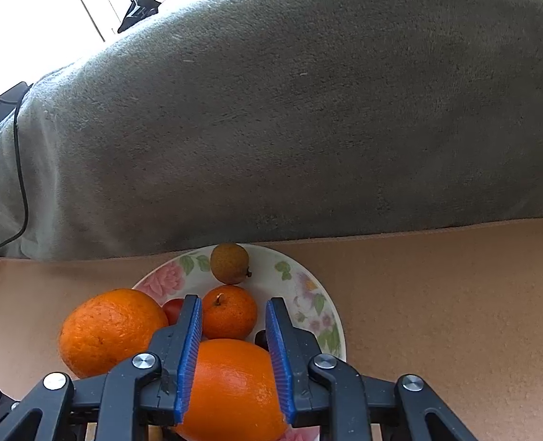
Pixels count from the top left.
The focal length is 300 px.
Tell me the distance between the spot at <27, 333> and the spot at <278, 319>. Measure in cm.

34.4

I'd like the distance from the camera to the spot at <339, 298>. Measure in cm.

19.2

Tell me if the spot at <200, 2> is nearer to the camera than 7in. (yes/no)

Yes

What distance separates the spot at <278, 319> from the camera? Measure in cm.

10.0

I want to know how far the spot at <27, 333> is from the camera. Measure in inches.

9.7

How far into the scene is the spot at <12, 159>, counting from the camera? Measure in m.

0.188

